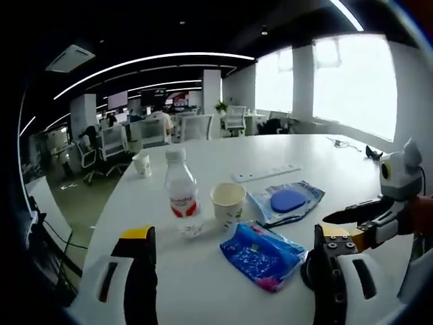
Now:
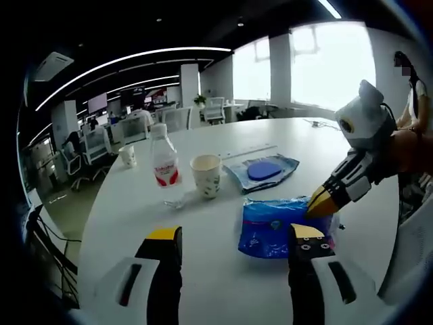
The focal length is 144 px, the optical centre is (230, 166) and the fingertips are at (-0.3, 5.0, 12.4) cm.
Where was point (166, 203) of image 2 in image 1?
[181, 230]
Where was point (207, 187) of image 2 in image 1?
[228, 221]
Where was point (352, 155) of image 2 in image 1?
[380, 198]
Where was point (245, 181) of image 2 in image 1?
[268, 213]
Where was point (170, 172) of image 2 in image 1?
[187, 204]
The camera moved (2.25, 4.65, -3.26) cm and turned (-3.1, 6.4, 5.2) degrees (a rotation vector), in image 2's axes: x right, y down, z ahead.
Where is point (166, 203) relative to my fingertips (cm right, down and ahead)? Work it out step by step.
Same point in image 1: (181, 230)
Lens distortion: too large to triangulate
Depth by eye ≈ 28.7 cm
Right of the camera ≈ -14.1 cm
Down from the camera ≈ 8.1 cm
From the fingertips = (right, down, depth) - fingertips = (-14.1, 8.1, 28.7) - (-0.3, 5.0, 12.4) = (-13.8, 3.1, 16.3) cm
Between the fingers? no
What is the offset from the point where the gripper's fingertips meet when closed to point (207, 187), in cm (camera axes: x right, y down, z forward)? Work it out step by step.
Same point in image 1: (228, 221)
Lens distortion: too large to triangulate
Depth by eye ≈ 29.6 cm
Right of the camera ≈ -4.9 cm
Down from the camera ≈ 4.2 cm
From the fingertips = (right, down, depth) - fingertips = (-4.9, 4.2, 29.6) - (-0.3, 5.0, 12.4) = (-4.6, -0.8, 17.2) cm
Between the fingers? no
